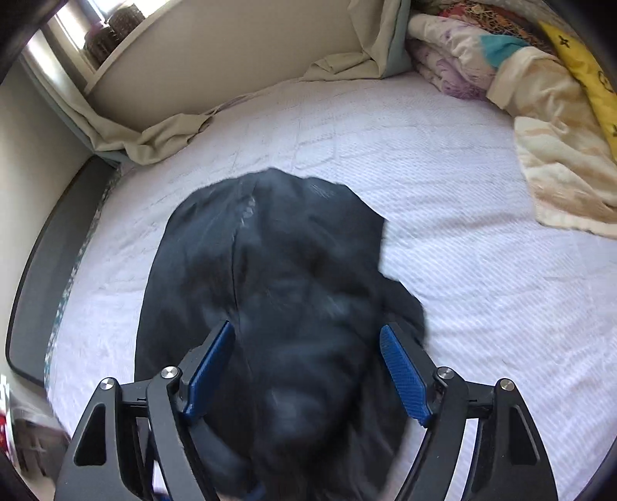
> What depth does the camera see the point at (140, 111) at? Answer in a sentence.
That's 66.0cm.
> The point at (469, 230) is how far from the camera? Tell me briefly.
Somewhere near 21.0cm.
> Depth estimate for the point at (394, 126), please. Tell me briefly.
Estimated at 33.5cm.
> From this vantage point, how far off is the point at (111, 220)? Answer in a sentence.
The point at (111, 220) sits about 65.0cm away.
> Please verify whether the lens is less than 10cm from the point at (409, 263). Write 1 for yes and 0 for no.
0
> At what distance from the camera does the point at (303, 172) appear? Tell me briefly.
Looks like 35.2cm.
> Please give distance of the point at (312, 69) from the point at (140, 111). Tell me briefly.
Just about 70.9cm.
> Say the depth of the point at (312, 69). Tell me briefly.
Depth: 59.0cm.
